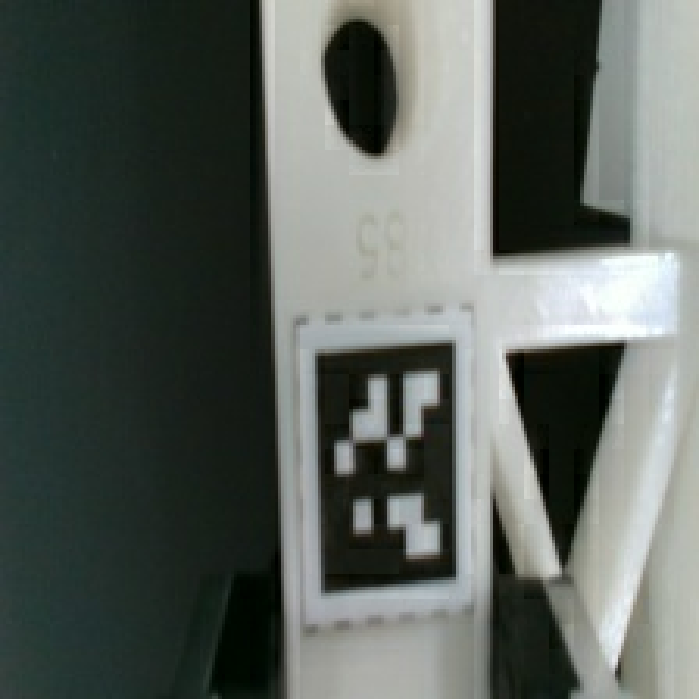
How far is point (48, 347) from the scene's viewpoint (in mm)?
110

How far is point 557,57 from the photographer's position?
0.11 m

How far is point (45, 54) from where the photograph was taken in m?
0.10

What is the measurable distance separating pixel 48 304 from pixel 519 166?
105mm

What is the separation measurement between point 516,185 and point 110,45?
89 millimetres

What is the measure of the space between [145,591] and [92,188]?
53 mm

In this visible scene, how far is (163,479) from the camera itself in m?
0.11

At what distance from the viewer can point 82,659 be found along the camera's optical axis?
0.12 metres

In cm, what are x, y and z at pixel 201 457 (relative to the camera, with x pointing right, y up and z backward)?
(-3.5, -1.5, -11.3)

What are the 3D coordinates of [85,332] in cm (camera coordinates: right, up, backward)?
(-6.0, 0.1, -11.0)

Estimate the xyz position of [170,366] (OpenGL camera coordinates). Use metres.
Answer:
(-0.041, -0.003, -0.111)

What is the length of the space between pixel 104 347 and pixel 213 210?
0.099 feet

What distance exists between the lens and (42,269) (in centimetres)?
10.9

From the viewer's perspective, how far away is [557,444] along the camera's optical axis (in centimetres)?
11.2

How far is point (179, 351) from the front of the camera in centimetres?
11.1

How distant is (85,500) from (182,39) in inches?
2.46

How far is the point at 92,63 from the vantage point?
4.14 inches

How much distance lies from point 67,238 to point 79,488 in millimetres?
32
